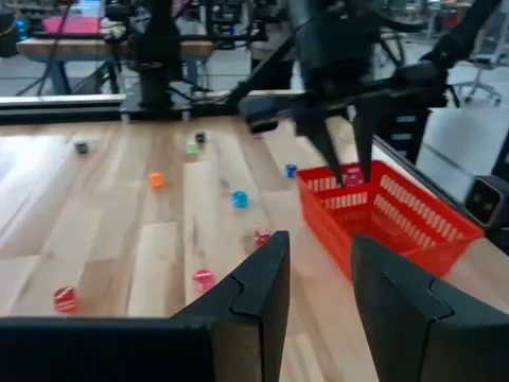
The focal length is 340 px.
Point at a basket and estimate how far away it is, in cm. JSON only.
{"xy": [385, 210], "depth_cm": 39.0}
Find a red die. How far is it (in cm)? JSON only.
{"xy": [65, 295], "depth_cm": 26.8}
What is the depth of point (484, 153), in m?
2.81
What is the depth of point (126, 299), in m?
0.28
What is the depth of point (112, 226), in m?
0.36
